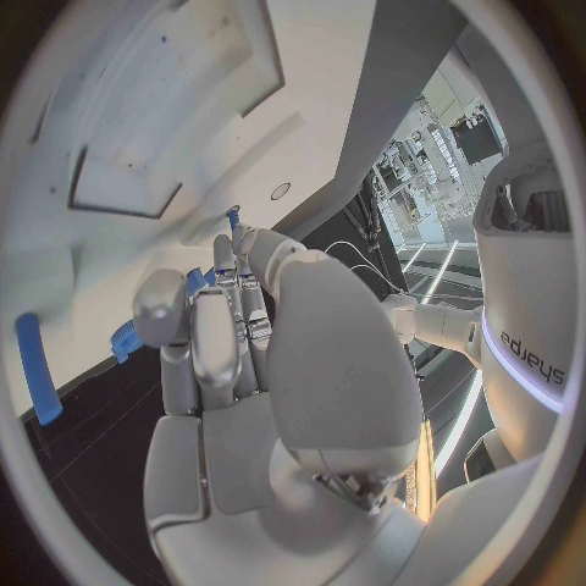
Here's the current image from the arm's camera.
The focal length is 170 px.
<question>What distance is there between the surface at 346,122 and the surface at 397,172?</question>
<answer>The distance from the surface at 346,122 to the surface at 397,172 is 364.5 centimeters.</answer>
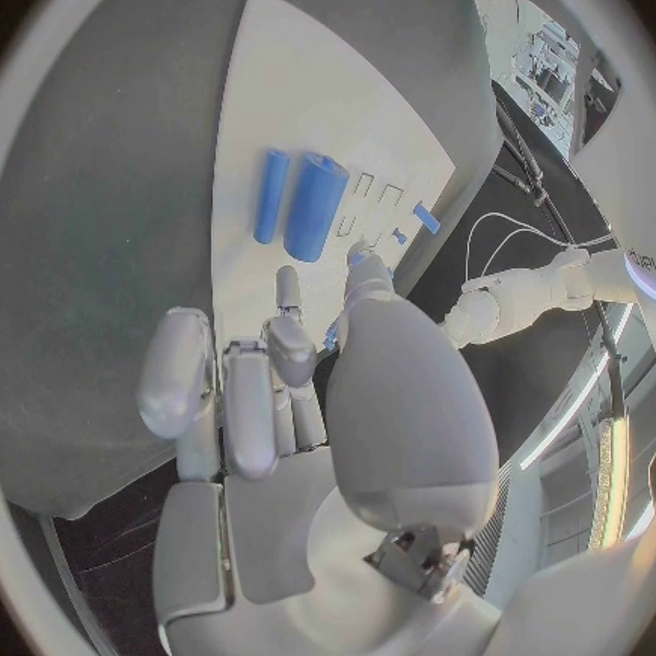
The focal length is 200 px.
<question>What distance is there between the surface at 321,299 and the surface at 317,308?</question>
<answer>The distance from the surface at 321,299 to the surface at 317,308 is 1.7 centimeters.</answer>
